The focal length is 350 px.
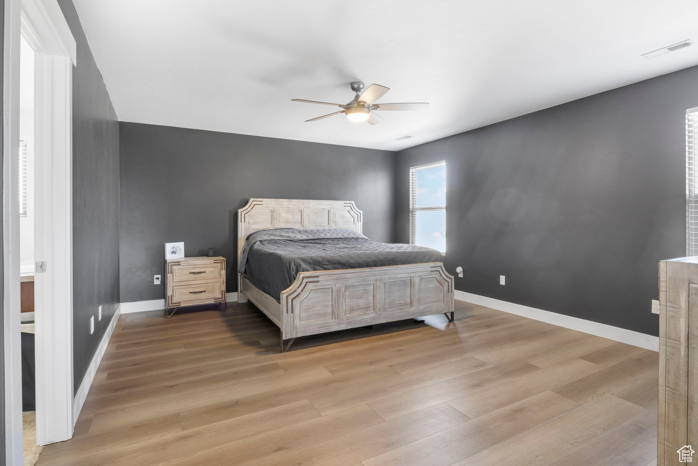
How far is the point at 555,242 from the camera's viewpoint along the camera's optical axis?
3.77 m

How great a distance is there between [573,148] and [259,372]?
3641mm

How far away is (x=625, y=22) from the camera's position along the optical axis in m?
2.19

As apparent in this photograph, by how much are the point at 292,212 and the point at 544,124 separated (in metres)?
3.36

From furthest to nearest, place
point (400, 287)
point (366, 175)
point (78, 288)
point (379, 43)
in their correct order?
point (366, 175), point (400, 287), point (379, 43), point (78, 288)

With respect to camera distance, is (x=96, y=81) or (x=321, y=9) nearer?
(x=321, y=9)

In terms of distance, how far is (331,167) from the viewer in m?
5.61

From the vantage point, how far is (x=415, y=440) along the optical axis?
178 centimetres

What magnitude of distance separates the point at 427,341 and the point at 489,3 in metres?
2.61

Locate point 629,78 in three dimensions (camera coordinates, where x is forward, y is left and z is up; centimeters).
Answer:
(303, -241, 133)

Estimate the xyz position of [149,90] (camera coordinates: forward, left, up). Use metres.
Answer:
(3.24, 1.84, 1.32)

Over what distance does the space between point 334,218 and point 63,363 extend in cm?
402

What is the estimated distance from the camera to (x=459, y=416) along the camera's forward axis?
2.00 m

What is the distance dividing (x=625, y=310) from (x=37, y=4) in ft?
14.6

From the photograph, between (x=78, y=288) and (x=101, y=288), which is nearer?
(x=78, y=288)

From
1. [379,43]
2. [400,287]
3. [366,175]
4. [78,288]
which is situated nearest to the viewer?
[78,288]

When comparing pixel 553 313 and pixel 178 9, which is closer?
pixel 178 9

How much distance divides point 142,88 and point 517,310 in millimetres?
4575

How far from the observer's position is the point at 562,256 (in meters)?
3.71

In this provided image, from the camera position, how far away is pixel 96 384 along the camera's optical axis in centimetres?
236

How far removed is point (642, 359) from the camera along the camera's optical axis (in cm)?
280

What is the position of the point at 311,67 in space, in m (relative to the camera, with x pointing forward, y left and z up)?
(2.77, 0.30, 1.31)

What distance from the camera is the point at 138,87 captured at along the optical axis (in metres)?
3.17
